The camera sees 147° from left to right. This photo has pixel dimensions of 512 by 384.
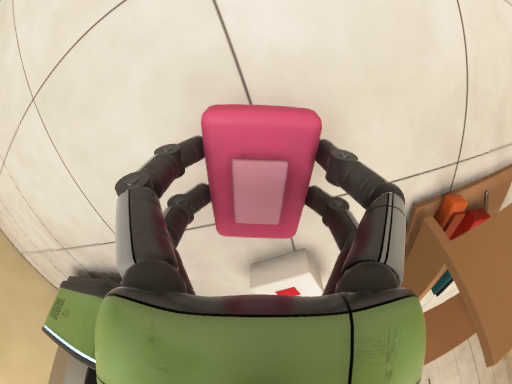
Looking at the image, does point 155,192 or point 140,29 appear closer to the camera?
point 155,192

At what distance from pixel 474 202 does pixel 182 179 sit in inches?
20.69

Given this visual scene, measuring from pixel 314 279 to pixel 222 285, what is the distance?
199 millimetres

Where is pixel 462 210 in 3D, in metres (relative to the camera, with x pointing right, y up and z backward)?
(0.335, -0.030, -0.198)

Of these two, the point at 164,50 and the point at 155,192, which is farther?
the point at 164,50

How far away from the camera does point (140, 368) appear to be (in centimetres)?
2.0

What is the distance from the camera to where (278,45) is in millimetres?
143

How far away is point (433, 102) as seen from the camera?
0.156m

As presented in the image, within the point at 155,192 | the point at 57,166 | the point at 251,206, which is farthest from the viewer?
the point at 57,166

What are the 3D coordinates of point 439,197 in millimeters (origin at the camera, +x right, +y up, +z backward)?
(296, -9, -225)

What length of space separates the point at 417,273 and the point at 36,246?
1.098 meters

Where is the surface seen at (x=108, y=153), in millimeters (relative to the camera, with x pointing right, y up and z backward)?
(-189, 49, -204)

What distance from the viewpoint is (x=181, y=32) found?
0.133m

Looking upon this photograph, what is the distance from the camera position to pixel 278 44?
0.143 metres

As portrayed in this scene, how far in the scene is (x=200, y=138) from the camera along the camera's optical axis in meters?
0.117

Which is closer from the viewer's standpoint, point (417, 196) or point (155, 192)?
point (155, 192)

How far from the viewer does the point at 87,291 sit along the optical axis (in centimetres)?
30.9

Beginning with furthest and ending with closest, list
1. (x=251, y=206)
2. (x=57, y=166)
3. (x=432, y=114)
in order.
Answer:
(x=57, y=166) > (x=432, y=114) > (x=251, y=206)

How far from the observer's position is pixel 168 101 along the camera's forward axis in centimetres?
17.3

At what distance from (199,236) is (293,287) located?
16.3cm

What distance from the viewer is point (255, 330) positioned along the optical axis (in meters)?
0.027

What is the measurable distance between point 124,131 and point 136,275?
0.212 meters

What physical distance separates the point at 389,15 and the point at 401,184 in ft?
0.703
